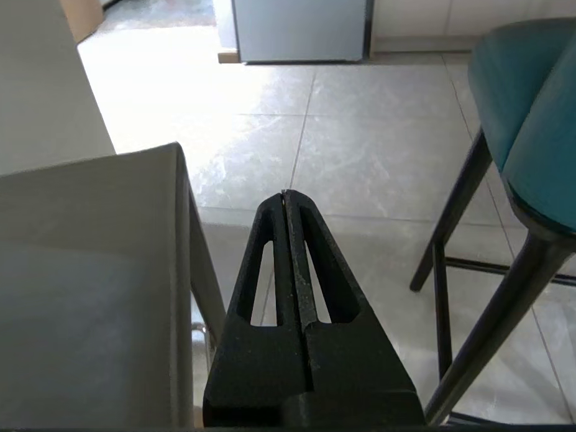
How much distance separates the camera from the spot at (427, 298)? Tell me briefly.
The distance between the lens and the spot at (427, 298) is 98.1 centimeters.
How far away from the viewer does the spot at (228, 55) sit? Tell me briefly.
From the lens, the spot at (228, 55) is about 209.2 centimeters away.
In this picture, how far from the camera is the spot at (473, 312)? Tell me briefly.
The spot at (473, 312) sits 95.2 centimeters from the camera.
